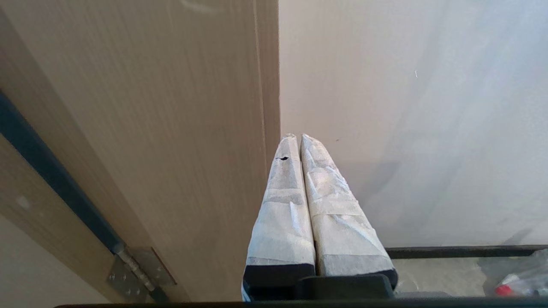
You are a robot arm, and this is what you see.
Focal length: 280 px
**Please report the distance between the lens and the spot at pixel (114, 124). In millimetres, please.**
It's 266 mm away.

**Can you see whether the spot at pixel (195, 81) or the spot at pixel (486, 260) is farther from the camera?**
Farther: the spot at pixel (486, 260)

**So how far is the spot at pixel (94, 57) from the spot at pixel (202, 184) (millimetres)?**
They're about 163 mm apart.

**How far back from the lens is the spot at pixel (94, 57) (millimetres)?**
About 222 mm.

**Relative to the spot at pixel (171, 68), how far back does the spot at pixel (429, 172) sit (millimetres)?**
Approximately 317 mm.

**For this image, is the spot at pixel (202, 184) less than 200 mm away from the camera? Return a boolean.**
False

